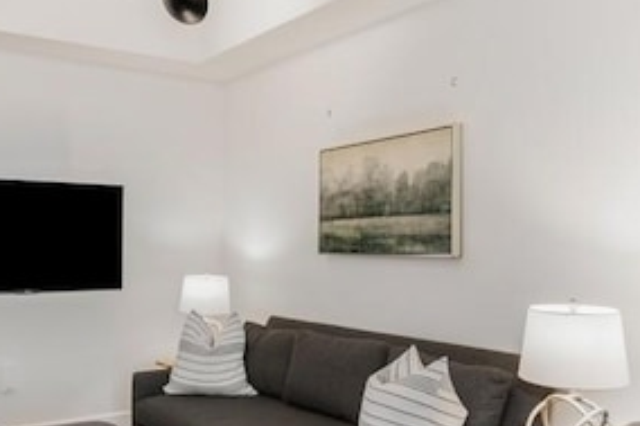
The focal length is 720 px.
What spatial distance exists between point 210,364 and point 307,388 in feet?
2.08

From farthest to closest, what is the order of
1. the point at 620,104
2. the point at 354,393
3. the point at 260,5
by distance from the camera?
1. the point at 260,5
2. the point at 354,393
3. the point at 620,104

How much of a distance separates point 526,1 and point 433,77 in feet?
1.98

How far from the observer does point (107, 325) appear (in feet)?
15.9

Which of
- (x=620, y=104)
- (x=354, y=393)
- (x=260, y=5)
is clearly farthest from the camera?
(x=260, y=5)

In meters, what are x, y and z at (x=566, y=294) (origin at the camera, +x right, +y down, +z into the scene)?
(1.03, 0.34, 3.04)

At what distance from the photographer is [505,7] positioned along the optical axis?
3.37 metres

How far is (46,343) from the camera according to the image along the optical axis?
4605 mm

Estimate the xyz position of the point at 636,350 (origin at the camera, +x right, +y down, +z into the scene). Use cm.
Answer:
(120, 53, 278)

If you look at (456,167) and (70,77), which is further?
(70,77)

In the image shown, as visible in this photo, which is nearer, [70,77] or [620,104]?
[620,104]

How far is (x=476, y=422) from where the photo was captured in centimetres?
283

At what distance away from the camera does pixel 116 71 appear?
4.99m

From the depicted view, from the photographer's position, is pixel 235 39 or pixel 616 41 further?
pixel 235 39

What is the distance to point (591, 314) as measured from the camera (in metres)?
2.47

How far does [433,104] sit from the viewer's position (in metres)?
3.71

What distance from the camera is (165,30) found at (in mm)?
4753

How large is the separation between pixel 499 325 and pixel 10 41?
3.28 metres

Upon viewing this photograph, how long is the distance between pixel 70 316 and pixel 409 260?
2.35 m

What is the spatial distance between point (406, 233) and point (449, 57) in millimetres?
902

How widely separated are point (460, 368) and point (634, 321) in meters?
0.70

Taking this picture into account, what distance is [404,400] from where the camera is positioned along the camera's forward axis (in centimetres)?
271

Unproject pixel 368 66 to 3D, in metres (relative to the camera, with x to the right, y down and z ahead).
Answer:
(0.27, -0.82, 4.13)
